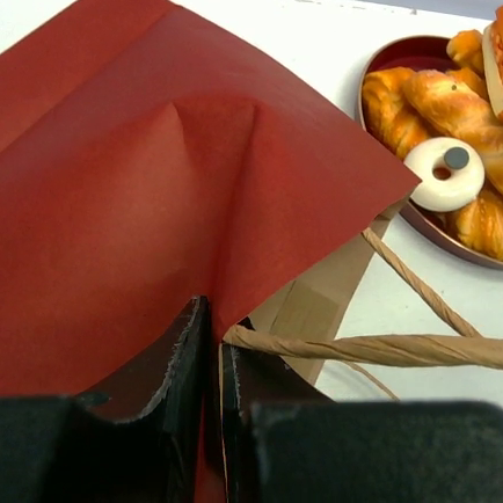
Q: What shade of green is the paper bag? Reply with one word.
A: Red
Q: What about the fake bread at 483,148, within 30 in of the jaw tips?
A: Yes
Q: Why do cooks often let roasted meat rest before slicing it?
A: Resting helps the meat hold on to its juices when it is cut.
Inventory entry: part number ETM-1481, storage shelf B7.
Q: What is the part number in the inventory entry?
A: ETM-1481
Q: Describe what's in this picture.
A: A dark gripper is at a red paper bag with twisted paper handles on a white surface, next to a round container of golden-brown bread or pastries with a white ring-shaped object on top.
